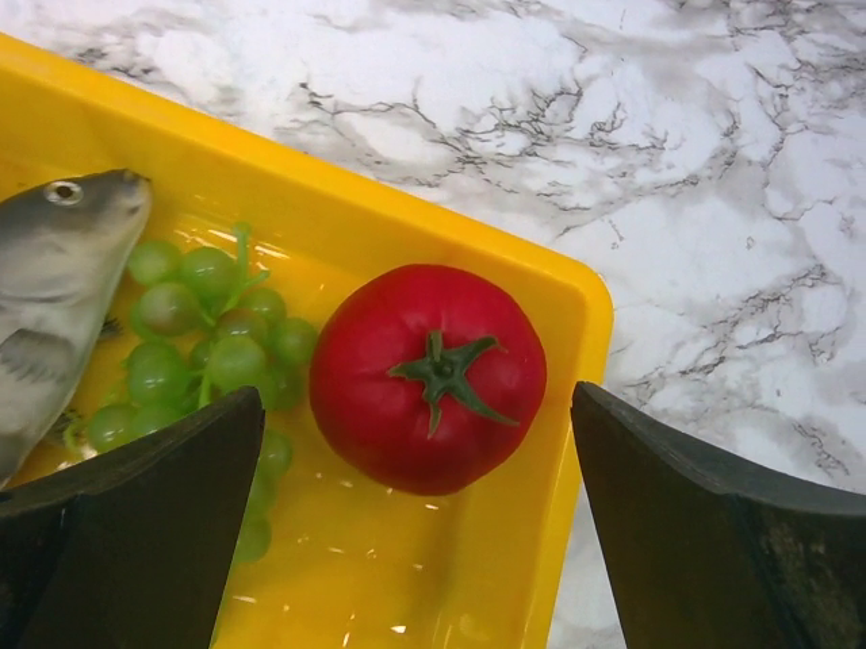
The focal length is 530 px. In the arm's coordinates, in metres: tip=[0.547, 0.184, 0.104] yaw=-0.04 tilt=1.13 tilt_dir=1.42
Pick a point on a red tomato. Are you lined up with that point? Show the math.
Red tomato: at (428, 376)
Going straight down, the gripper lands at: (406, 402)
Offset right in the picture ≈ 0.006 m
Offset up in the picture ≈ 0.007 m
Picture right, in the arm's axes = (cos(yaw), sin(yaw)) = (cos(-0.04), sin(-0.04)) = (0.999, -0.040)
Picture up, in the arm's axes = (-sin(yaw), cos(yaw)) = (0.040, 0.999)
Move = offset right · picture right + offset up · picture up = 0.006 · (0.999, -0.040) + 0.007 · (0.040, 0.999) = (0.006, 0.007) m
New position = tip + move = (0.547, 0.184) + (0.006, 0.007) = (0.553, 0.191) m
Distance to move = √(0.006² + 0.007²) = 0.009 m
Lined up (within 0.02 m)? 0.009 < 0.02, so yes
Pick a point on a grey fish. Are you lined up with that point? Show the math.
Grey fish: at (54, 271)
Going straight down, the gripper lands at: (406, 402)
Offset right in the picture ≈ -0.111 m
Offset up in the picture ≈ 0.042 m
Picture right, in the arm's axes = (cos(yaw), sin(yaw)) = (cos(-0.04), sin(-0.04)) = (0.999, -0.040)
Picture up, in the arm's axes = (-sin(yaw), cos(yaw)) = (0.040, 0.999)
Move = offset right · picture right + offset up · picture up = -0.111 · (0.999, -0.040) + 0.042 · (0.040, 0.999) = (-0.109, 0.046) m
New position = tip + move = (0.547, 0.184) + (-0.109, 0.046) = (0.438, 0.230) m
Distance to move = √((-0.109)² + 0.046²) = 0.118 m
Lined up (within 0.02 m)? 0.118 ≥ 0.02, so no
